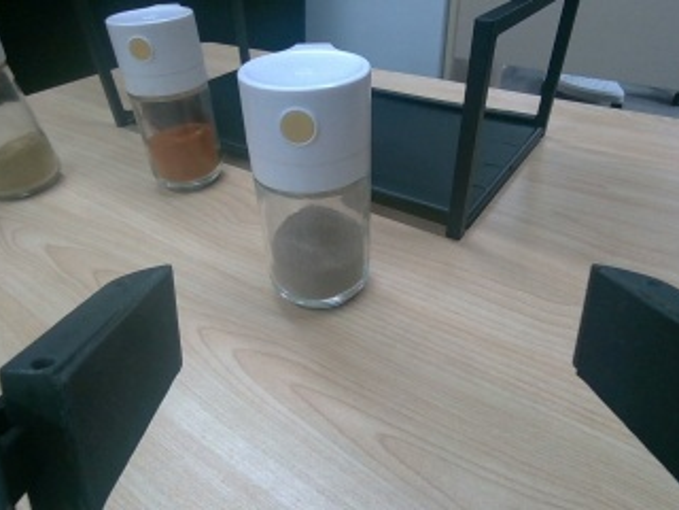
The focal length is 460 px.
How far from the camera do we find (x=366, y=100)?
8.27 inches

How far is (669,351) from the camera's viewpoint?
2.92 inches

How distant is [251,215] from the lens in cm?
36.8

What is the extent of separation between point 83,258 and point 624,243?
38.4 centimetres

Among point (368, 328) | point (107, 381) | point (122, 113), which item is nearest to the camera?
point (107, 381)

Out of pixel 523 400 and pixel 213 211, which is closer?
pixel 523 400

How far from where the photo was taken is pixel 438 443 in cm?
21.0

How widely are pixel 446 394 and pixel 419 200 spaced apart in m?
0.16

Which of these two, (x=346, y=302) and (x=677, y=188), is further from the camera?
(x=677, y=188)

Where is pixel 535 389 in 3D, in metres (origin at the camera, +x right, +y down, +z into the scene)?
(0.098, 0.067, 0.231)

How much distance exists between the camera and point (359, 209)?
244mm

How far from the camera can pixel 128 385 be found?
0.240 ft

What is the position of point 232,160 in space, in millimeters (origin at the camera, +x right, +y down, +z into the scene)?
(-104, -92, 448)

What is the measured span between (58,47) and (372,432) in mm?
935

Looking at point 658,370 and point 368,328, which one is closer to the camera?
point 658,370

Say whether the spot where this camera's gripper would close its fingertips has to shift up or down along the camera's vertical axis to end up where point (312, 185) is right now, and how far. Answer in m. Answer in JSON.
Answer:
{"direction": "up", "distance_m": 0.040}

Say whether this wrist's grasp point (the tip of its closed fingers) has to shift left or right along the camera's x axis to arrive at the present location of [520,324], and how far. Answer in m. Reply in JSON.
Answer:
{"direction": "right", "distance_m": 0.096}

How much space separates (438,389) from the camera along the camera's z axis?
0.762 ft

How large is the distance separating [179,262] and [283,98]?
169mm

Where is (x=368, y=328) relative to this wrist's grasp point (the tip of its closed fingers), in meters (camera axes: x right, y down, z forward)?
(0.008, 0.036, 0.155)

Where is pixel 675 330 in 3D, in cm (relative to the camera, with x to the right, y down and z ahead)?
(5.3, 1.2, 7.3)

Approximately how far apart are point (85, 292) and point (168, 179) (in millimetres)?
128

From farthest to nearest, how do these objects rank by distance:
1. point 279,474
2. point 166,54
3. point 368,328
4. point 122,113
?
point 122,113 → point 166,54 → point 368,328 → point 279,474

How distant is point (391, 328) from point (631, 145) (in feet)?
1.11

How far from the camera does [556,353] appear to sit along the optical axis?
9.78 inches

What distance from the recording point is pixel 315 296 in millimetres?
269

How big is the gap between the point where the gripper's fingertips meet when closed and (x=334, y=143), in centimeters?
11.4
